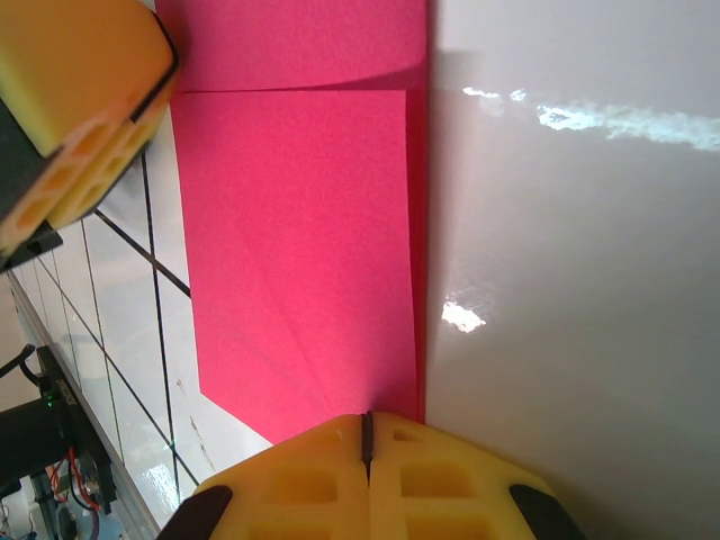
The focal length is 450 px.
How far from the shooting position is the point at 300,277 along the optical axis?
9.8 cm

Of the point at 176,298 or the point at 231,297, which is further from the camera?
the point at 176,298

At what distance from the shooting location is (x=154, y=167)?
0.148 metres

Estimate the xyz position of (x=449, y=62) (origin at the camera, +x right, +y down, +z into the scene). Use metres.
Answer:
(0.013, -0.030, 0.063)

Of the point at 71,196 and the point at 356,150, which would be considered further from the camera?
the point at 71,196

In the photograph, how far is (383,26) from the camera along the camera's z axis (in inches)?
2.62

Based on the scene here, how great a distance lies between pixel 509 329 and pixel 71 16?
0.326 ft

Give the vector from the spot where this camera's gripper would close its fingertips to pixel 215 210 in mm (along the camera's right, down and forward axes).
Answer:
(-40, -51, 25)

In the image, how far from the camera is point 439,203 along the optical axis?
7.0cm

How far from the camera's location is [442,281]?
7.3 centimetres

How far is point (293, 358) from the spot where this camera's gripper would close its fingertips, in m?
0.028

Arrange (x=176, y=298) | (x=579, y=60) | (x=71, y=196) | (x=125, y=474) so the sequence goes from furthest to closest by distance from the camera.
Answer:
(x=125, y=474)
(x=176, y=298)
(x=71, y=196)
(x=579, y=60)

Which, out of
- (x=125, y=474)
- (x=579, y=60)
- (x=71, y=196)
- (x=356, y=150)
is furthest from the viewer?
(x=125, y=474)

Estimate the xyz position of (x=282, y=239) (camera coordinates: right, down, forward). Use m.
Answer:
(-0.017, -0.008, 0.098)

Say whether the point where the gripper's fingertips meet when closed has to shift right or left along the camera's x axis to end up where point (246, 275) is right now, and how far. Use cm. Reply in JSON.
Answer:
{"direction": "left", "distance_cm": 3.1}

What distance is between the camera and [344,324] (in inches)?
3.58

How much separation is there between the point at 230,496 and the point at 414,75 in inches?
2.59

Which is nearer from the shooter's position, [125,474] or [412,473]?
[412,473]

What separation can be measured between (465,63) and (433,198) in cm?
2.0

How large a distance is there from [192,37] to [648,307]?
10.7cm

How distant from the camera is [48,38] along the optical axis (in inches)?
3.23

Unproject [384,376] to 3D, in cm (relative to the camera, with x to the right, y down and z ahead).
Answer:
(0.5, 2.0, 8.6)

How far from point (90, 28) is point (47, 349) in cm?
48.7

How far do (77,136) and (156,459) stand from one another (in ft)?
0.691

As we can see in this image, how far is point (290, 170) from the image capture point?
0.090 m

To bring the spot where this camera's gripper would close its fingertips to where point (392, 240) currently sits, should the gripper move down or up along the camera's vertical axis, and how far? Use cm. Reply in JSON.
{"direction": "up", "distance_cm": 4.0}

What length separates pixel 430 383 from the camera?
0.081 meters
